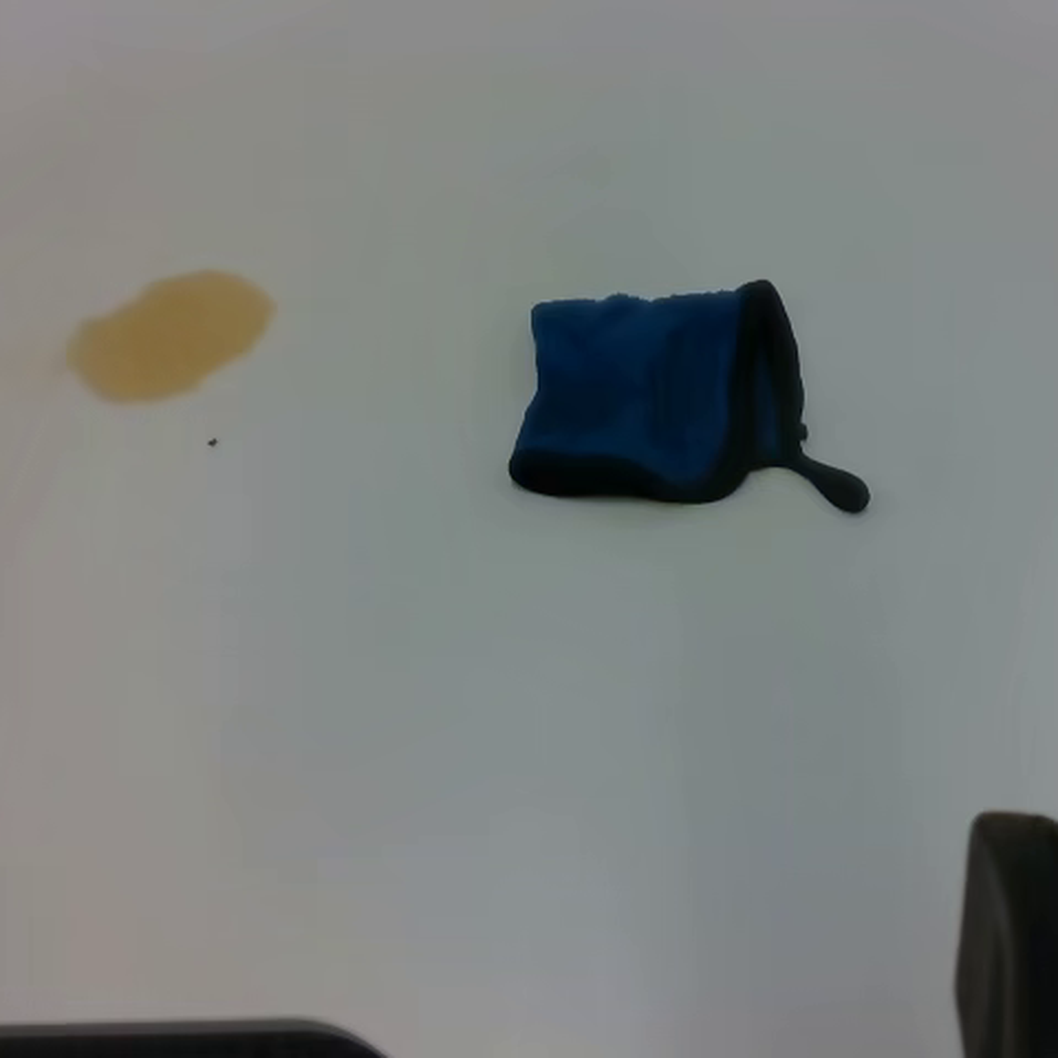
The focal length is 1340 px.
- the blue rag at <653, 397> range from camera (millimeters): 574
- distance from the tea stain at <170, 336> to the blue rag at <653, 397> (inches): 9.0
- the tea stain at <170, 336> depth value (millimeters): 619
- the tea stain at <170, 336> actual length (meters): 0.090
